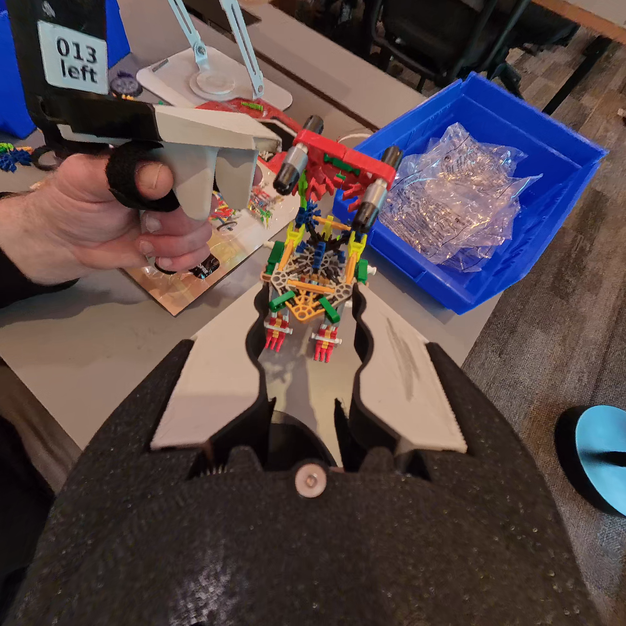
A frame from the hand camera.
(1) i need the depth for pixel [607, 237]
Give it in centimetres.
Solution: ~151.6 centimetres
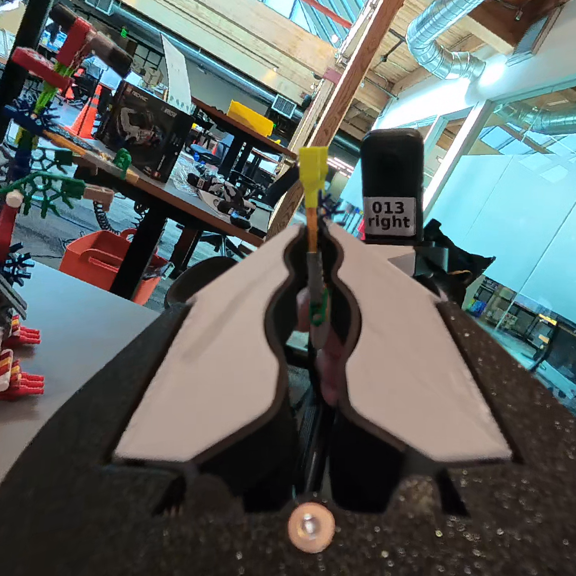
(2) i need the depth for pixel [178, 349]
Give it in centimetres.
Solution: ~8.5 centimetres
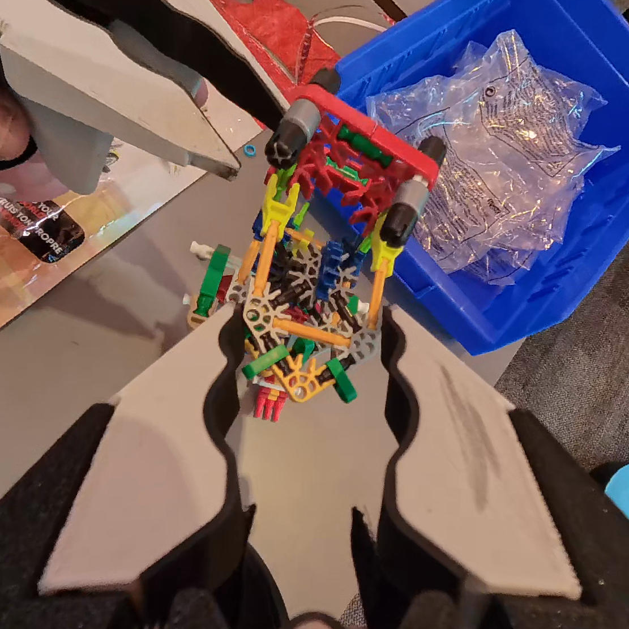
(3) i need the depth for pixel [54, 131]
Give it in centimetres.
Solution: ~15.3 centimetres
